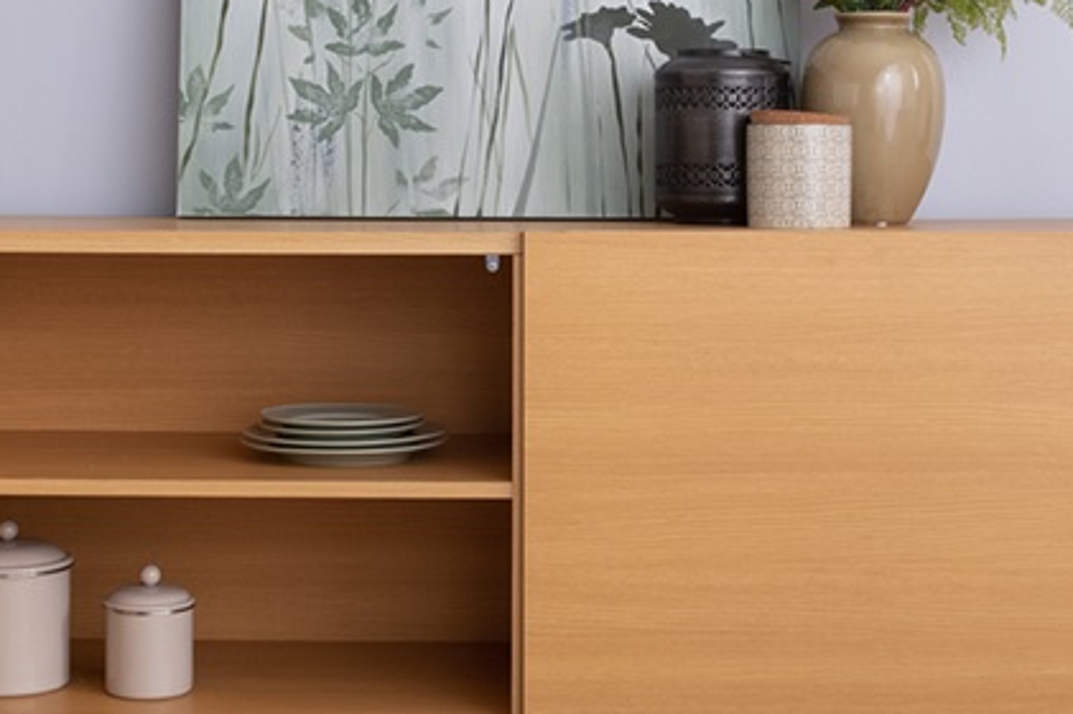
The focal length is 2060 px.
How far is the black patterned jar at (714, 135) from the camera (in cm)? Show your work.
Edges: (726, 44), (725, 224)
True size ≈ 22.5 cm
Size in pixels = √((726 - 725)² + (224 - 44)²) = 180 px
Distance from the camera = focal length · true size / size in pixels = 2060 · 22.5 / 180 = 257.5 cm
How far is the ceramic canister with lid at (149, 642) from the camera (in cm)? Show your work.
Edges: (149, 565), (149, 702)
True size ≈ 16.9 cm
Size in pixels = 702 - 565 = 137 px
Distance from the camera = focal length · true size / size in pixels = 2060 · 16.9 / 137 = 254.1 cm
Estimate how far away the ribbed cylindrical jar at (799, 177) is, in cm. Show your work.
Edges: (799, 110), (799, 230)
True size ≈ 14.1 cm
Size in pixels = 230 - 110 = 120 px
Distance from the camera = focal length · true size / size in pixels = 2060 · 14.1 / 120 = 242.1 cm
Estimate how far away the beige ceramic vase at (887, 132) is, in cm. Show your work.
Edges: (872, 11), (872, 226)
True size ≈ 26.9 cm
Size in pixels = 226 - 11 = 215 px
Distance from the camera = focal length · true size / size in pixels = 2060 · 26.9 / 215 = 257.7 cm
